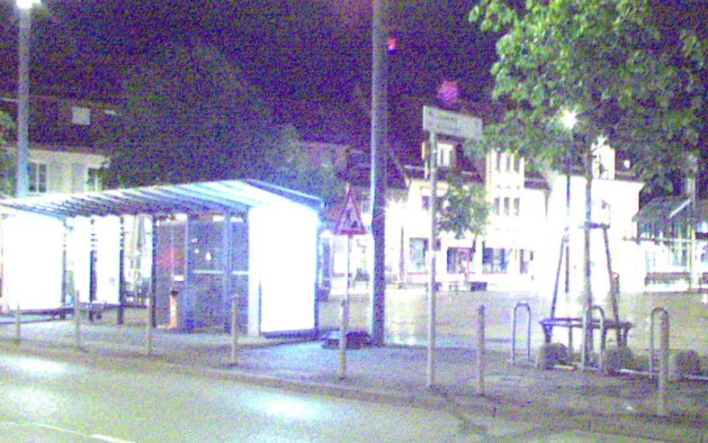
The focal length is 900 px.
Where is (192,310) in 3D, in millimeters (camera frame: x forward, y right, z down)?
(17178, -3044, 1644)

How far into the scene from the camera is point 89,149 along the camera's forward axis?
41.9 metres

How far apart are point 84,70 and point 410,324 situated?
104ft

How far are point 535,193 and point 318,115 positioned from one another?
52.3 ft

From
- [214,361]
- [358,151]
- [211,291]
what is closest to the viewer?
[214,361]

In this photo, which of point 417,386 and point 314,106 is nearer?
point 417,386

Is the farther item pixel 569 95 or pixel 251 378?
pixel 569 95

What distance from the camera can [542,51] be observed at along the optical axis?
35.9 ft

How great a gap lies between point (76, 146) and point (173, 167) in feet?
36.3

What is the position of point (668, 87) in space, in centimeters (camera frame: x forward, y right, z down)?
(1121, 398, -163)

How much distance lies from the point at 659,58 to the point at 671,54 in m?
1.10

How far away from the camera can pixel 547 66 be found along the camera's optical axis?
1185 cm

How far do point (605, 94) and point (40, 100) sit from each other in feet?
110

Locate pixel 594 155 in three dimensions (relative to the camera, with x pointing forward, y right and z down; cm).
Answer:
(1187, 322, -85)

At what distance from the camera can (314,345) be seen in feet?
48.5

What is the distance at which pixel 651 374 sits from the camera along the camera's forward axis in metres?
10.2

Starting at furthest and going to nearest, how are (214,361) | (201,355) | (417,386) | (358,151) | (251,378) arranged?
(358,151), (201,355), (214,361), (251,378), (417,386)

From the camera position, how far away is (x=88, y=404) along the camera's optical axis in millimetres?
9279

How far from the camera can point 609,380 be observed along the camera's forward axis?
10.1 metres

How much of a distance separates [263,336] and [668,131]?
6882mm

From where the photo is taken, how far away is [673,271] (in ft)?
150

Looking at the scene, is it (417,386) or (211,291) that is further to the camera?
(211,291)

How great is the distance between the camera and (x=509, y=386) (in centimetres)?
977
